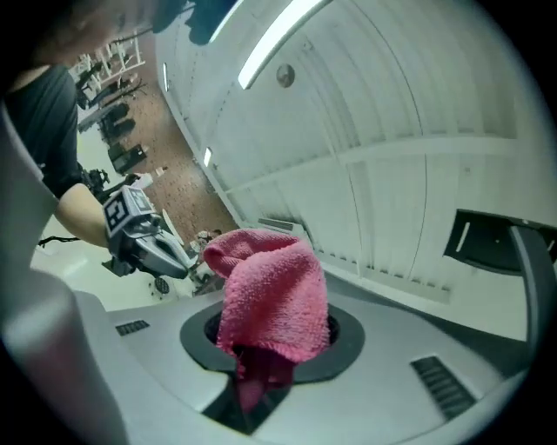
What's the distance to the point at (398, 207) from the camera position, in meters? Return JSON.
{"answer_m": 1.00}
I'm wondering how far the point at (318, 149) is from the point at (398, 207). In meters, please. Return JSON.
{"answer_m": 1.01}
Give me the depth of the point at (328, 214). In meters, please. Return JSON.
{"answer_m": 1.78}
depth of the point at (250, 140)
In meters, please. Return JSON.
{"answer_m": 1.98}
